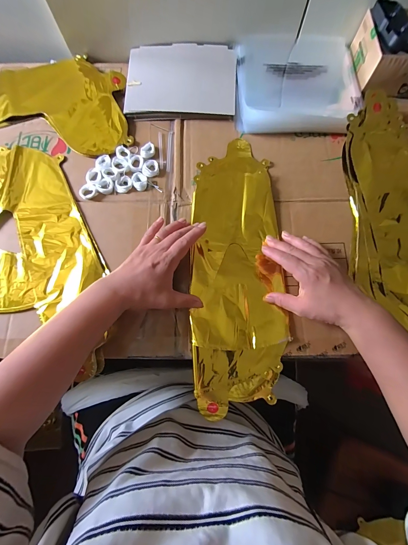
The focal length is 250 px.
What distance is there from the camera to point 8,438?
25.7 cm

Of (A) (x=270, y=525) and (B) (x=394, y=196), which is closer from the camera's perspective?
(A) (x=270, y=525)

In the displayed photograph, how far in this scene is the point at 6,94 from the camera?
50.1 cm

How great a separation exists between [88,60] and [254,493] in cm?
76.7

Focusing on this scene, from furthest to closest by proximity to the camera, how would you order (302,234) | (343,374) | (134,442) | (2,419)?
(343,374)
(302,234)
(134,442)
(2,419)

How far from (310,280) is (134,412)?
1.217ft

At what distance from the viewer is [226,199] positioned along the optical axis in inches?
16.88

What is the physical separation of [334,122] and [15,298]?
0.599m

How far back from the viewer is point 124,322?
370mm

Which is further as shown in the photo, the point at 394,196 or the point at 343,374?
the point at 343,374

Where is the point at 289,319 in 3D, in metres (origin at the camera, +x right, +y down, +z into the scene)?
(0.128, 0.071, 0.379)

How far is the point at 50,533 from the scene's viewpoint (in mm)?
204

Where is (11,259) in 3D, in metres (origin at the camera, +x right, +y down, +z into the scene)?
(-0.302, -0.021, 0.399)

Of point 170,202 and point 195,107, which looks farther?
point 195,107

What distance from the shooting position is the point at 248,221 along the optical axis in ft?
1.367

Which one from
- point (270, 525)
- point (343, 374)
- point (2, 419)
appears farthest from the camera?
point (343, 374)

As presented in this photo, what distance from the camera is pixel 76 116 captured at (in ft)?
1.581

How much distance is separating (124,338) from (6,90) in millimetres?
554

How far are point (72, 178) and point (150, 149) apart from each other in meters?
0.146

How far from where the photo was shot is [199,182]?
1.417 feet

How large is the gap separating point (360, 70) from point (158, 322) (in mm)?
601

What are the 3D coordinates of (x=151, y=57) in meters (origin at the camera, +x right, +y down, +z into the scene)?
(-0.106, -0.432, 0.512)

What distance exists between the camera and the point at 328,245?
40.8cm
